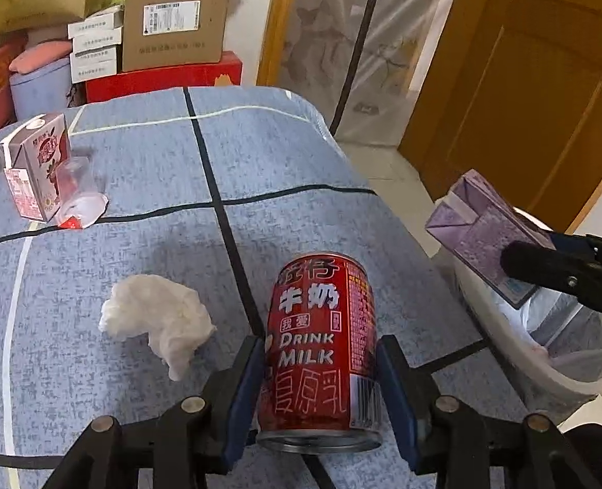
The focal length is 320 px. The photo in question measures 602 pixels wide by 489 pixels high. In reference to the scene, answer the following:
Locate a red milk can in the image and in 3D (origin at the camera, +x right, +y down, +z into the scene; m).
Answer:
[323,350], at (0.008, 0.039, 0.113)

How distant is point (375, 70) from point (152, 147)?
1274 millimetres

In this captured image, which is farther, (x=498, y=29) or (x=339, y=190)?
(x=498, y=29)

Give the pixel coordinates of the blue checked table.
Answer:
(274, 149)

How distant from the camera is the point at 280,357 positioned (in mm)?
116

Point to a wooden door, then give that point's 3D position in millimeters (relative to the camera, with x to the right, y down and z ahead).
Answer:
[558, 56], at (719, -561, 558)

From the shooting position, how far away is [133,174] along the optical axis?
0.809 ft

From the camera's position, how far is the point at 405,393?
0.08 meters

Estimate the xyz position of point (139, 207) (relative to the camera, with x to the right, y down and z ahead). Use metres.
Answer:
(-0.123, -0.029, 0.219)

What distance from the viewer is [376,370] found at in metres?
0.12

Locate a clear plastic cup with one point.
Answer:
(78,195)

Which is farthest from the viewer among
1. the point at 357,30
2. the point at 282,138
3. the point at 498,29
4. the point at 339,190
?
the point at 357,30

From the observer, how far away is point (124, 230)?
0.20 meters

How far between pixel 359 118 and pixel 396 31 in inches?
18.53

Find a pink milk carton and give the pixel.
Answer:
[39,169]

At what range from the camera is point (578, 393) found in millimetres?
154

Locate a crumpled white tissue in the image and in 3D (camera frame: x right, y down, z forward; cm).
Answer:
(156, 319), at (-6.4, 3.2, 12.5)

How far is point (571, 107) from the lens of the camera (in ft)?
1.79

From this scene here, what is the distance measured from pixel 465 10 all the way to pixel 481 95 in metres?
0.47

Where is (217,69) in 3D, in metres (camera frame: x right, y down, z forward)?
(-0.210, -0.433, 0.683)

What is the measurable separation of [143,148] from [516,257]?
31.7 centimetres

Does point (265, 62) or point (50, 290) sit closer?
point (50, 290)

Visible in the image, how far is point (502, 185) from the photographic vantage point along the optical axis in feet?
2.83
